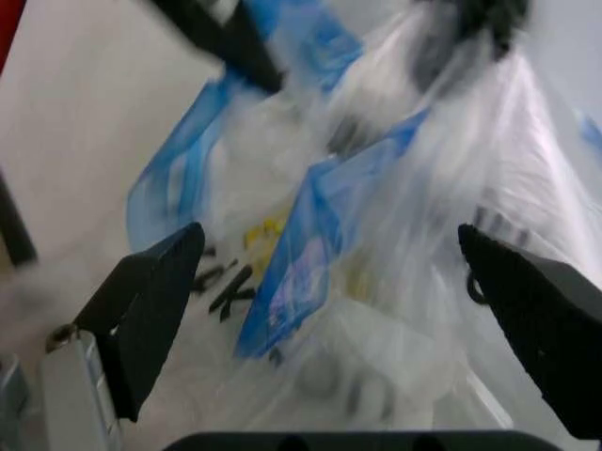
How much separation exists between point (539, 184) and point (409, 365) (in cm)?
12.4

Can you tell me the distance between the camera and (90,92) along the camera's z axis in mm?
495

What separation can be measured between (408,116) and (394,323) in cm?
12.3

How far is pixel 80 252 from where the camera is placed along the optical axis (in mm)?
466

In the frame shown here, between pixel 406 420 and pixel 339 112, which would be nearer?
pixel 406 420

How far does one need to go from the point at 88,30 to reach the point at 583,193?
0.668 meters

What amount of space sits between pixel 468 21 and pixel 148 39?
42.2 centimetres

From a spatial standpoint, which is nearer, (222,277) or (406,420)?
(406,420)

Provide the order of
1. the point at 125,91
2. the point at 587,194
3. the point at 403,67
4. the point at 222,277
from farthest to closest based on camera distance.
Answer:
the point at 125,91
the point at 222,277
the point at 403,67
the point at 587,194

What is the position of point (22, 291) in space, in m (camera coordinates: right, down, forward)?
(-0.452, 0.078, 0.495)

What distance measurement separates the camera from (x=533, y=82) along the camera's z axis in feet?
0.722

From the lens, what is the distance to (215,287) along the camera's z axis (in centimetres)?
30.0

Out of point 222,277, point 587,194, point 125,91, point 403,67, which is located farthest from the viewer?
point 125,91

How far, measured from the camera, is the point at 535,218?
0.191 metres

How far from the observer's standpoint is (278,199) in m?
0.292

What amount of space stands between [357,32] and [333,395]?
23.2 cm

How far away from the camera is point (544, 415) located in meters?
0.168

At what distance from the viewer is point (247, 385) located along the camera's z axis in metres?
0.269

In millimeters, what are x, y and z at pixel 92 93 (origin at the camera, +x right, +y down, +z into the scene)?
(-335, -164, 492)

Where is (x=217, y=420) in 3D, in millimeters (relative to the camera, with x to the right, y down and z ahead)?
(-72, 128, 270)

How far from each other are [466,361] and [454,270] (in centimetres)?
4.6

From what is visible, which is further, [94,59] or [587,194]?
[94,59]

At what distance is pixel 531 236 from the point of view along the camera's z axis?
190mm
